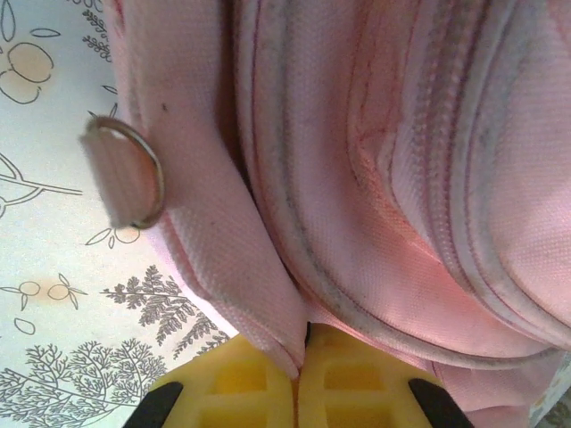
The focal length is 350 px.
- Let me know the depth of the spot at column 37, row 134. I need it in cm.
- 10.7 cm.
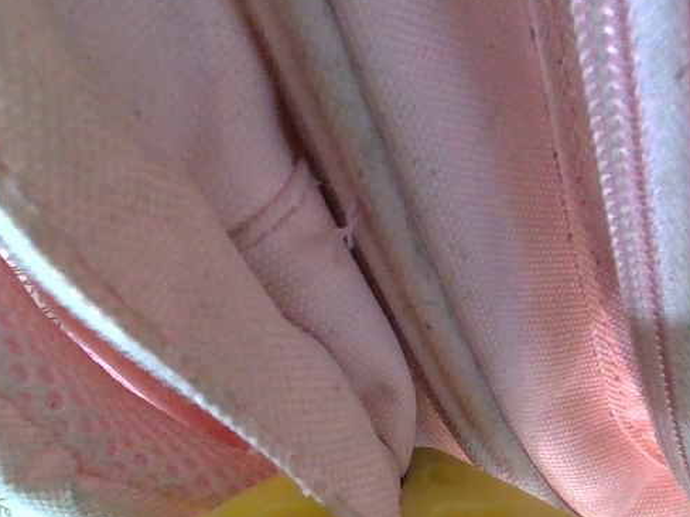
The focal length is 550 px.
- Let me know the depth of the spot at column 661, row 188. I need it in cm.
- 6.5 cm.
